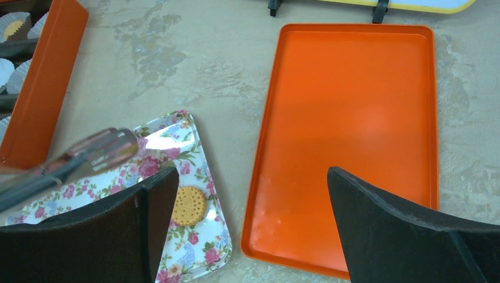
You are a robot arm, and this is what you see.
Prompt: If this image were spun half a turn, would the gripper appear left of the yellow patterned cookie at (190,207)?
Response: yes

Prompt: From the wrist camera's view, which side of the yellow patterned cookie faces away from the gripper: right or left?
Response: left

